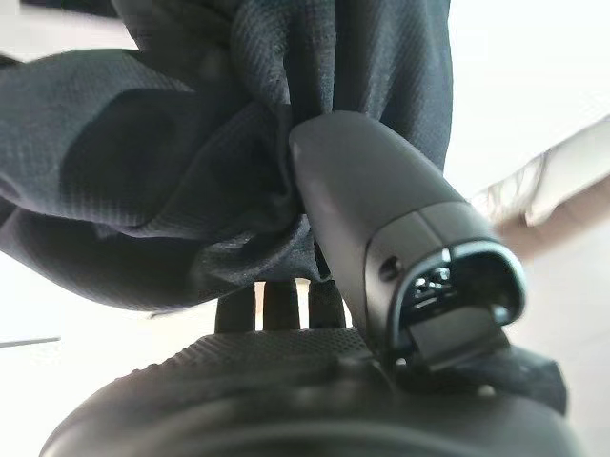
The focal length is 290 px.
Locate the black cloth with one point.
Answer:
(143, 162)

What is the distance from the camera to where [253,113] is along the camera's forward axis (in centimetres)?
8.8
